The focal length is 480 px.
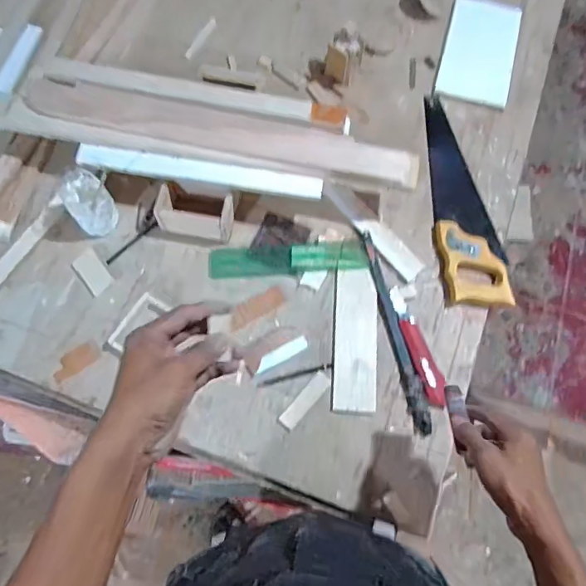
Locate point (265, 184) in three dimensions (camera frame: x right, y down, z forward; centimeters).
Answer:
(-4.3, -16.9, 75.3)

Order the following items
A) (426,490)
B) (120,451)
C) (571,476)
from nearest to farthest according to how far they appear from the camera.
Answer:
(120,451) → (426,490) → (571,476)

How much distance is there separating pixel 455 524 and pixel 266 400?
90.1 cm

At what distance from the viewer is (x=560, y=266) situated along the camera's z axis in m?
1.458

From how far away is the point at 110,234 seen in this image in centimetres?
76.3

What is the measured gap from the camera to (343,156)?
0.725 meters

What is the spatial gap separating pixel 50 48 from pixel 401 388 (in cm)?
83.7

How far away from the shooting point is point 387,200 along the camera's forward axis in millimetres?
826

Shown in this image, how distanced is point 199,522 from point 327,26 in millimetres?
1238

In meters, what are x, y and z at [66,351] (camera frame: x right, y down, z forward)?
(-0.327, 0.085, 0.698)

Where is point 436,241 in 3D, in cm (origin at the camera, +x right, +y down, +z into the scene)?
(23.4, -8.3, 78.8)

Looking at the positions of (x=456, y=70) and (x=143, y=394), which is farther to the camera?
(x=456, y=70)

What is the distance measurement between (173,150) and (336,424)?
0.475 metres

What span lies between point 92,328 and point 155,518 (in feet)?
2.635

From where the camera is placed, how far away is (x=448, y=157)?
0.867 metres

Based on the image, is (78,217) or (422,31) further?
(422,31)

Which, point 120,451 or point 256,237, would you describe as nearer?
point 120,451

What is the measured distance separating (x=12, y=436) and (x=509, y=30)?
128.5 centimetres

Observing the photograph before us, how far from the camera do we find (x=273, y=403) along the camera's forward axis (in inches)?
27.20

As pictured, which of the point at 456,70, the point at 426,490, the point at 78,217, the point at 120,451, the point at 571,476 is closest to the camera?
the point at 120,451

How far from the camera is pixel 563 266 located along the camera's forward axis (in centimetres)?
146.0

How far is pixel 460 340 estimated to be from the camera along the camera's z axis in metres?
0.735

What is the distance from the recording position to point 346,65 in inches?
32.92
